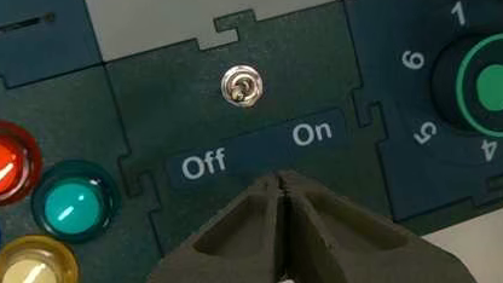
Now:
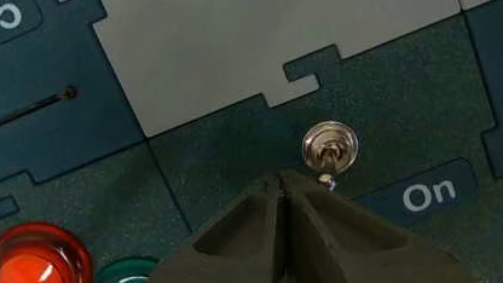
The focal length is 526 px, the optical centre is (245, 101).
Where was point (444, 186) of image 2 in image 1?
[323, 128]
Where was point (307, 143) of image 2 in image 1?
[226, 80]
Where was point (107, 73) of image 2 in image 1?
[81, 6]
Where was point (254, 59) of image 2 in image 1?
[193, 12]
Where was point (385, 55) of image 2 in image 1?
[287, 22]
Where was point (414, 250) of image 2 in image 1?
on the gripper
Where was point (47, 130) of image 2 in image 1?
[25, 44]
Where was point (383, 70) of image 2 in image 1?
[285, 33]
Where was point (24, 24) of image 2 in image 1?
out of view
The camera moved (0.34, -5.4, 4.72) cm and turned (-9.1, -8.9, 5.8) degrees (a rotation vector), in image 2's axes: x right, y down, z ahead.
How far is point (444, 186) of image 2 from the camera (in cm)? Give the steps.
In image 1: (323, 128)
Lens distortion: small
Without the rotation = (323, 128) rotated by (9.1, 8.9, -5.8) degrees = (408, 31)
Parallax in y = 31 − 186 = -155 px
Pixels from centre = 31 − 101 = -70 px
Depth = (focal length × move down − pixels from centre × move ahead) ÷ parallax = (526 × (-5.4) − (-70) × 4.72) ÷ (-155) = (-2840.4 − (-330.4)) ÷ (-155) = -2510 ÷ (-155) = 16.2 cm
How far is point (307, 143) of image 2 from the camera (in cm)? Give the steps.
In image 1: (226, 80)
Lens distortion: small
Without the rotation = (226, 80) rotated by (9.1, 8.9, -5.8) degrees = (302, -7)
Parallax in y = -7 − 143 = -150 px
Pixels from centre = -7 − 101 = -108 px
Depth = (focal length × move down − pixels from centre × move ahead) ÷ parallax = (526 × (-5.4) − (-108) × 4.72) ÷ (-150) = (-2840.4 − (-509.76)) ÷ (-150) = -2330.64 ÷ (-150) = 15.5 cm
